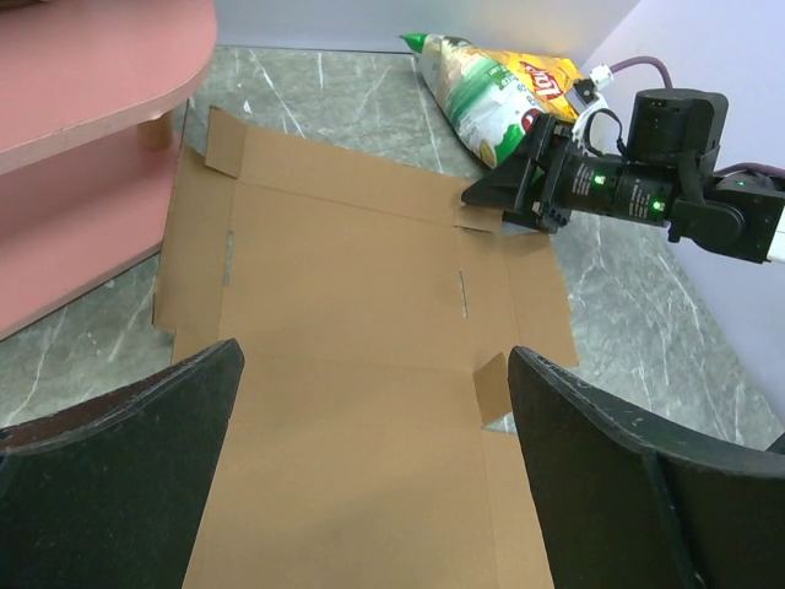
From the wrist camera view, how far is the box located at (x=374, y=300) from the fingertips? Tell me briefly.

My estimate: 34.7 centimetres.

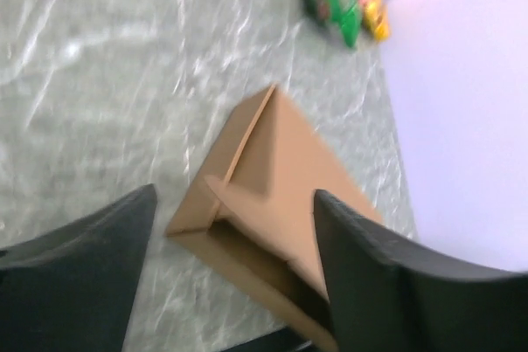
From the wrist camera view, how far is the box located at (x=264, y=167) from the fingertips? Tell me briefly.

My estimate: 14.7 centimetres.

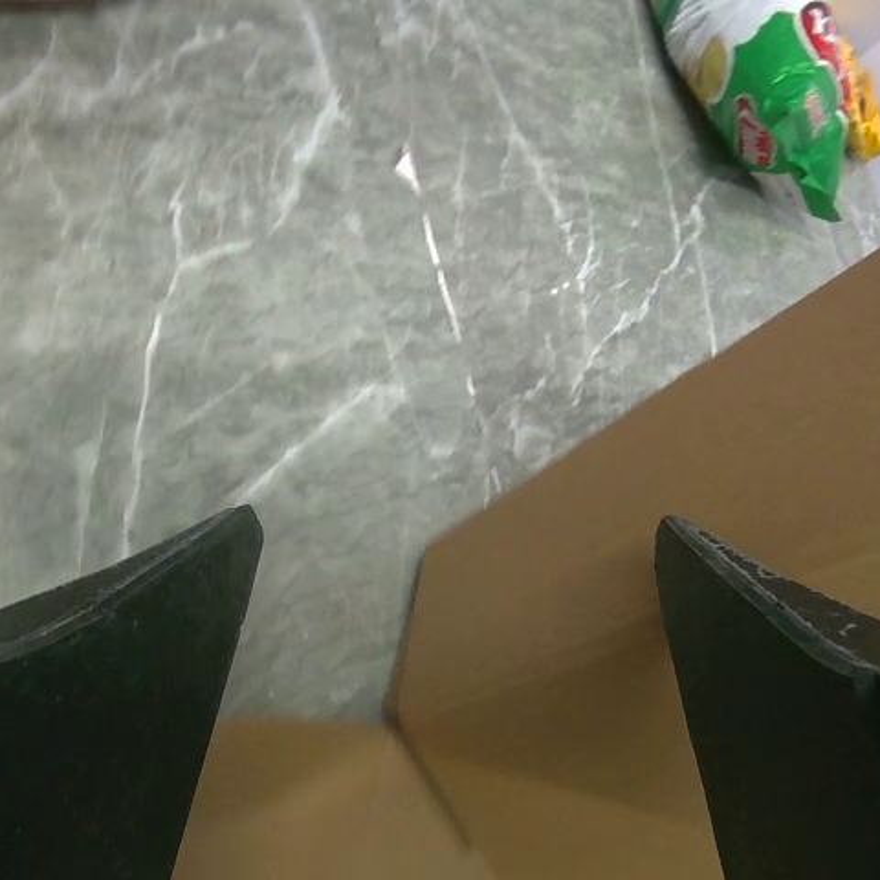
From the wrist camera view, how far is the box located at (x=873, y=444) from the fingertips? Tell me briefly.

My estimate: 8.2 centimetres.

